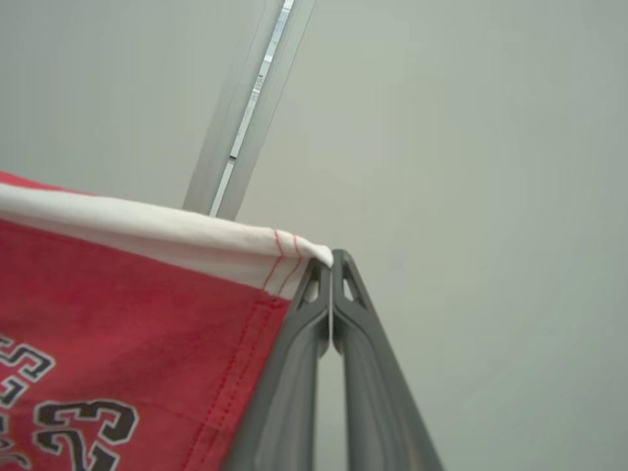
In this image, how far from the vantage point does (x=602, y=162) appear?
17.74 inches

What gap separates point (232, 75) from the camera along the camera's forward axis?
46.5 centimetres

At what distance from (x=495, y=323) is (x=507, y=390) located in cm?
10.8

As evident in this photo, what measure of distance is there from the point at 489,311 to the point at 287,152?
38.2cm

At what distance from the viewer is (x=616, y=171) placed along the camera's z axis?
450mm

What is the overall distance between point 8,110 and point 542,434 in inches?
37.84

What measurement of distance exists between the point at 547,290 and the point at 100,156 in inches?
27.39

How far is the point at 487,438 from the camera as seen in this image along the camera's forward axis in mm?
487

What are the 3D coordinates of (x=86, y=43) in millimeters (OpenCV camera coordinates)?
(-334, -283, 465)

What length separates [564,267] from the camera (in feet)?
1.525

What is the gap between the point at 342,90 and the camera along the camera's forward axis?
462 mm

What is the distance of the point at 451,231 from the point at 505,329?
17.0 cm

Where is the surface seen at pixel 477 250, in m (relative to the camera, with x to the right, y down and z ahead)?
(0.243, 0.023, 0.471)

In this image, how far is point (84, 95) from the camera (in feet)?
1.552

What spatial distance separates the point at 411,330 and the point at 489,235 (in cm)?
18.2

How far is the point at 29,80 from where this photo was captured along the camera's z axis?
0.474m

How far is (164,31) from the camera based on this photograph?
459mm

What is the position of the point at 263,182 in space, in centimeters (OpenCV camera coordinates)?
(-7.4, -7.9, 48.0)
